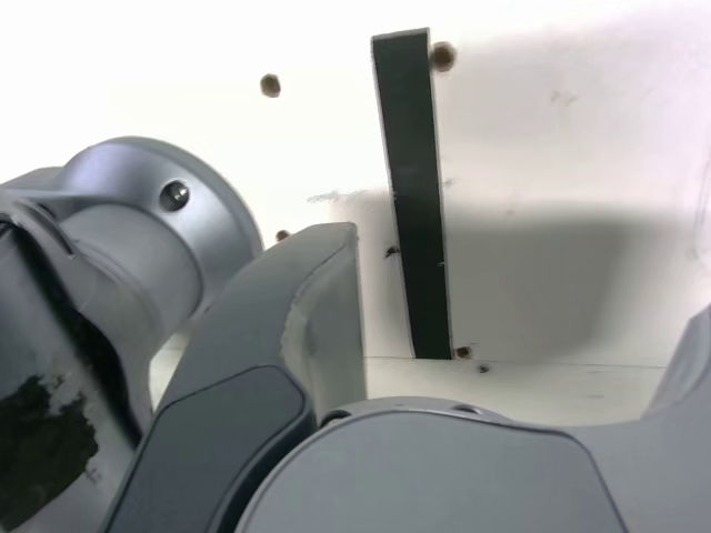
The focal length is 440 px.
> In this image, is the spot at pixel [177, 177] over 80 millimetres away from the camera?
Yes
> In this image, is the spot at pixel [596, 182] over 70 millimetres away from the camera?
Yes
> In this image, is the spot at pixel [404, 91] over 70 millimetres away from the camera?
Yes
